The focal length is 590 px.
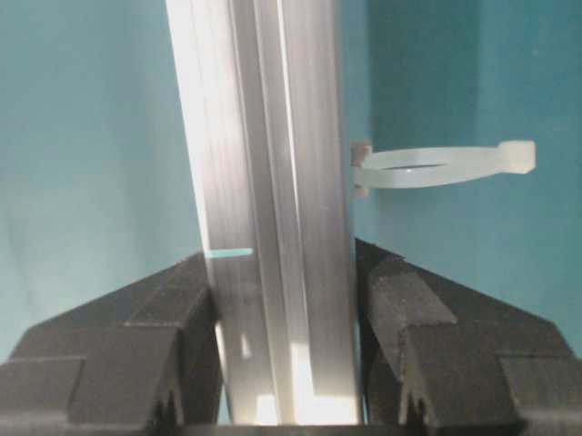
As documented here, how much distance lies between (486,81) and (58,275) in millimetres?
255

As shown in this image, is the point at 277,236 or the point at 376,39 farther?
the point at 376,39

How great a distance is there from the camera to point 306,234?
11.3cm

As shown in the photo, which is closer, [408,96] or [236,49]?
[236,49]

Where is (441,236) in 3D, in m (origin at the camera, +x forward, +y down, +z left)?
(0.333, 0.006, -0.087)

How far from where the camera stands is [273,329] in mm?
118

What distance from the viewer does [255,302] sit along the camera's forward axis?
11.6cm

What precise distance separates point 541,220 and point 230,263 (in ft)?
0.86

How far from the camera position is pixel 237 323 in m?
0.12

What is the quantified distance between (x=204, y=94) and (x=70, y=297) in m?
0.27

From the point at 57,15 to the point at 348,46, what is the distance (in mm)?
142

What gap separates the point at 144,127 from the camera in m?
0.31

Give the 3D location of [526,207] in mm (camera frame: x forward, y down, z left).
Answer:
(325, -10, -132)

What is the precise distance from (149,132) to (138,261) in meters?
0.07

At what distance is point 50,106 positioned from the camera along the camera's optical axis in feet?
0.99

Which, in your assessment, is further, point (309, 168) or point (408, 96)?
point (408, 96)

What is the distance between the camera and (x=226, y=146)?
10.9cm

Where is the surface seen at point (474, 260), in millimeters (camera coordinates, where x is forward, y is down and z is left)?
(339, 19, -107)

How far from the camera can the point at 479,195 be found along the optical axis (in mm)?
324

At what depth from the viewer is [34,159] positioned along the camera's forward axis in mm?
309

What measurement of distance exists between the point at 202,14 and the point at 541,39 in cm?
24.0
